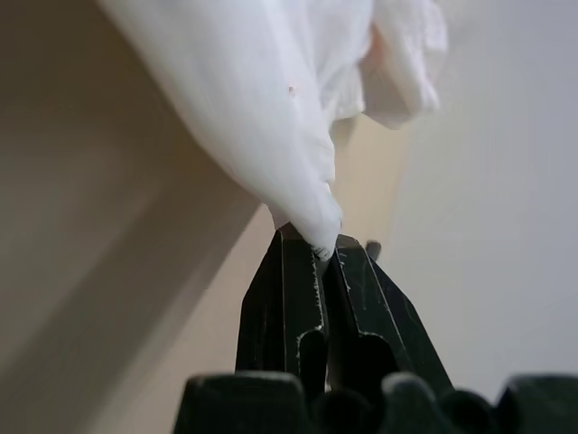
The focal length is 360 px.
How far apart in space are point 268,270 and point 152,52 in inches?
2.01

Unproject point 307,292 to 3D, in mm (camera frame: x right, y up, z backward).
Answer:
(4, -13, -62)

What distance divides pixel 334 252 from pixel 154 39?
57mm

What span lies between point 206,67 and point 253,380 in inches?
2.41

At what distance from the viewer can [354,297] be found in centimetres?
6.3

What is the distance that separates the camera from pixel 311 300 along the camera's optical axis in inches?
2.37

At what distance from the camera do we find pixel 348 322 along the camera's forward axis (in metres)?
0.060

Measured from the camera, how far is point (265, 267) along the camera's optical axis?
7.0cm

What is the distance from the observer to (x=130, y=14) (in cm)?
7.1

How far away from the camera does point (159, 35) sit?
2.84 inches

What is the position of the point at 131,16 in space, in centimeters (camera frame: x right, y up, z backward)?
(-3.1, 4.0, -7.1)

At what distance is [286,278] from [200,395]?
0.024 meters

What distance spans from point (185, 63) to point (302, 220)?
0.041 metres

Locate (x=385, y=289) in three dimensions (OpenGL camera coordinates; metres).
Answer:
(0.019, -0.014, -0.067)

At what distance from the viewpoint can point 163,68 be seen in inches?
2.94

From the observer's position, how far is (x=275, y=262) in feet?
0.224

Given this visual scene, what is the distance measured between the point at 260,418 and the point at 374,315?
26 millimetres

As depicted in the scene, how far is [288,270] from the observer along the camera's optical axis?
65 mm
